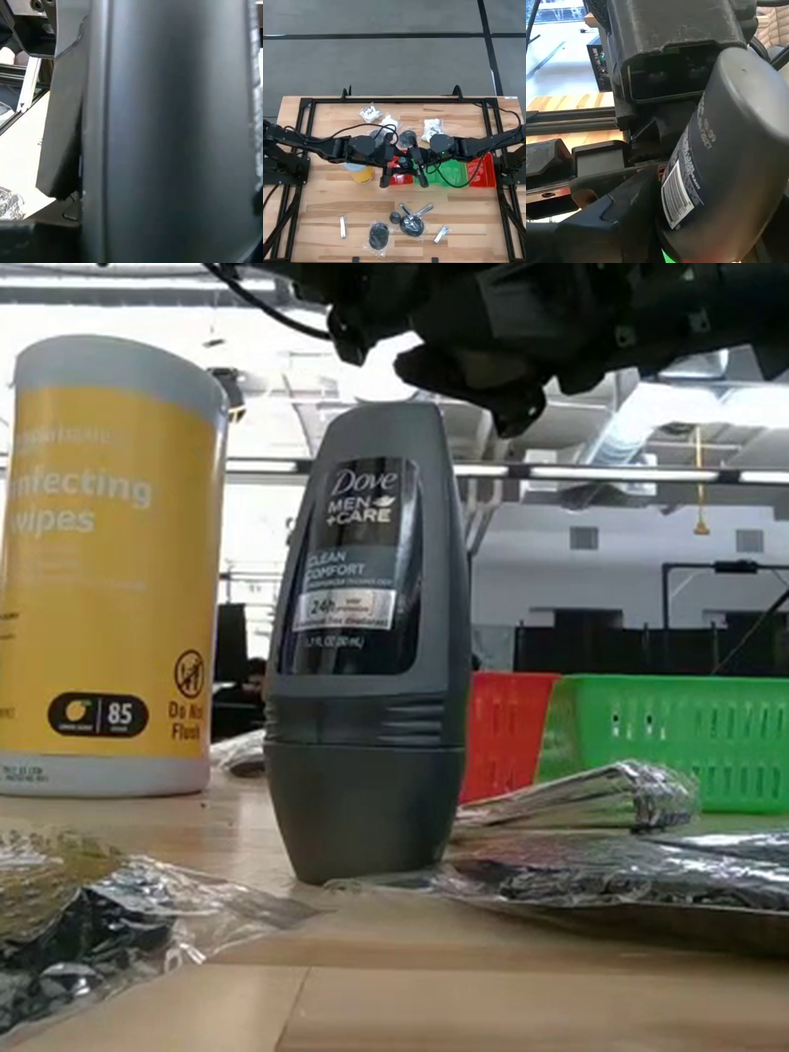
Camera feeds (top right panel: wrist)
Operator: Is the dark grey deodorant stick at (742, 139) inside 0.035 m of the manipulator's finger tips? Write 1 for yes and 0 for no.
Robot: 0
